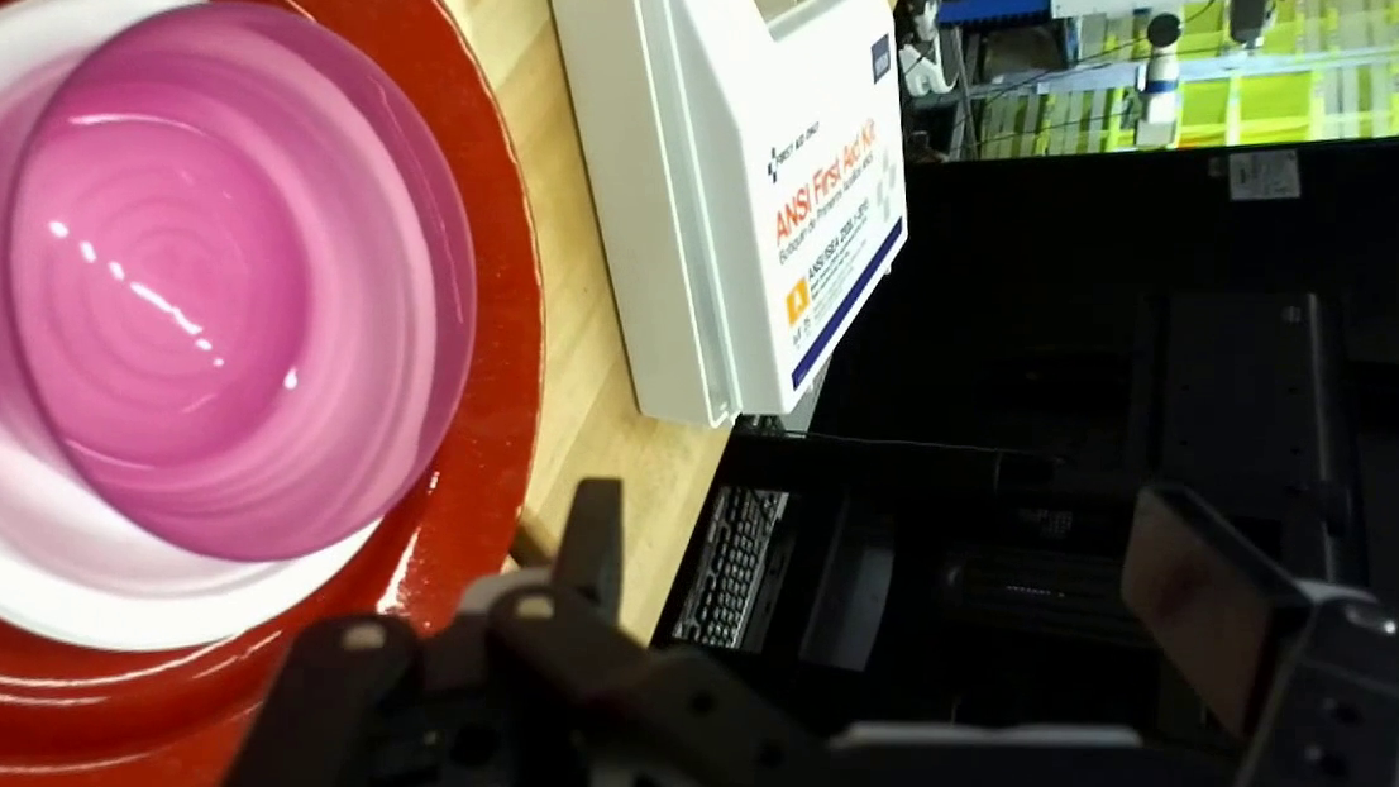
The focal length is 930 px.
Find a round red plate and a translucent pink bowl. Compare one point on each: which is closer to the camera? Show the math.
Round red plate: pixel (65, 742), depth ≈ 20.3 cm
Translucent pink bowl: pixel (216, 324), depth ≈ 24.1 cm
Comparison: 20.3 < 24.1
Answer: round red plate
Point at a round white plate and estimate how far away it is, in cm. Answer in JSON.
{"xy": [76, 577], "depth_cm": 19.8}
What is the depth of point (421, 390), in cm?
29.2
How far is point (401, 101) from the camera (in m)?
0.250
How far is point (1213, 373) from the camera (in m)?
0.961
